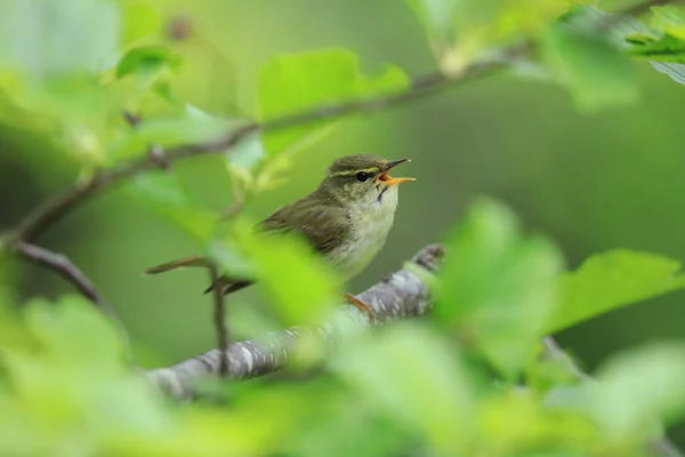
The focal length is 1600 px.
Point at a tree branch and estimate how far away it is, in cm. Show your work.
Location: (234, 137)
Edge pixels: (11, 233), (518, 48)
Span in pixels = sqrt((518 - 11)**2 + (233 - 48)**2) = 540 px
Physical span ~ 19.5 cm
Distance from the camera = focal length * physical span / span in pixels = 1600 * 19.5 / 540 = 57.8 cm
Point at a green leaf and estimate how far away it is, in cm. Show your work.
Location: (497, 286)
Edge pixels: (488, 199), (508, 375)
Span in pixels = sqrt((508 - 488)**2 + (375 - 199)**2) = 177 px
Physical span ~ 6.0 cm
Distance from the camera = focal length * physical span / span in pixels = 1600 * 6.0 / 177 = 54.2 cm
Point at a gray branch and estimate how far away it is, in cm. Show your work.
Location: (282, 343)
Edge pixels: (163, 389), (440, 261)
Span in pixels = sqrt((440 - 163)**2 + (389 - 261)**2) = 305 px
Physical span ~ 14.4 cm
Distance from the camera = focal length * physical span / span in pixels = 1600 * 14.4 / 305 = 75.5 cm
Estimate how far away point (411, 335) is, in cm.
51.2
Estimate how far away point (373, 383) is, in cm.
50.8
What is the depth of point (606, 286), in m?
0.568
